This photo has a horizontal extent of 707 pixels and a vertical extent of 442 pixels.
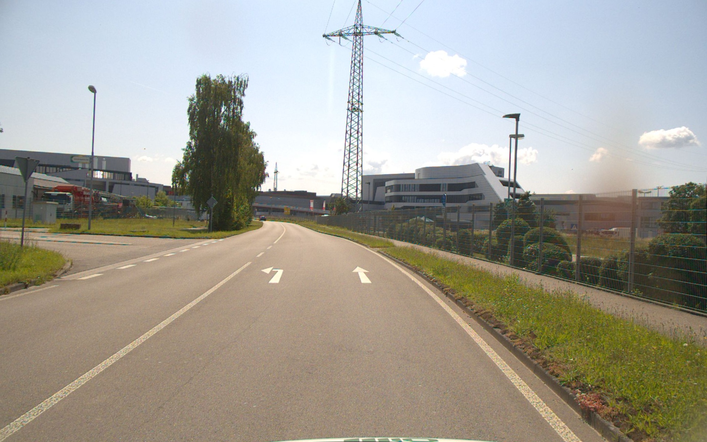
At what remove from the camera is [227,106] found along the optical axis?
55699mm

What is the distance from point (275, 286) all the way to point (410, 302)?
12.6 feet

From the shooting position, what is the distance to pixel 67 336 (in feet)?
25.2

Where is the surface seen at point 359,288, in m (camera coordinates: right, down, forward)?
(0.00, 1.51, 13.23)

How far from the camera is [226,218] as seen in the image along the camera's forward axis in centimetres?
6097

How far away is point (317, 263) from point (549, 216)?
777 centimetres

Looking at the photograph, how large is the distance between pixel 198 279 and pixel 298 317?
21.5ft

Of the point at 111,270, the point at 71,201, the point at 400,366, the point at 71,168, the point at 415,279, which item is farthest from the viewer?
the point at 71,201

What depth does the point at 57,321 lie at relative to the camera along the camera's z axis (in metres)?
8.48

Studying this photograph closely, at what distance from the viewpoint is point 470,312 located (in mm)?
9769

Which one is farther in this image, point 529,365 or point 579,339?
point 579,339

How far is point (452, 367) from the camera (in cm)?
633

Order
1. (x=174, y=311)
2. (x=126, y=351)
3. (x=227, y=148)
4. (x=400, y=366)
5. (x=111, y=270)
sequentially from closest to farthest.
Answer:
(x=400, y=366), (x=126, y=351), (x=174, y=311), (x=111, y=270), (x=227, y=148)

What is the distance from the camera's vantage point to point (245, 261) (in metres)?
21.0

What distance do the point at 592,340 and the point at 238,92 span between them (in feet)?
175

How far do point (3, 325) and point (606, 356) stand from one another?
7.80 metres

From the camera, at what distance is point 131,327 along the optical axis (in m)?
8.17

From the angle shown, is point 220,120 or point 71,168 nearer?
point 71,168

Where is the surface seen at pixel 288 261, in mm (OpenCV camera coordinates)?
(-2560, 1498, 21371)

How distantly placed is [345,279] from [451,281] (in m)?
3.11

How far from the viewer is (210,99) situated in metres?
55.3

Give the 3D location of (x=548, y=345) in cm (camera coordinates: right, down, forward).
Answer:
(205, 133, 644)
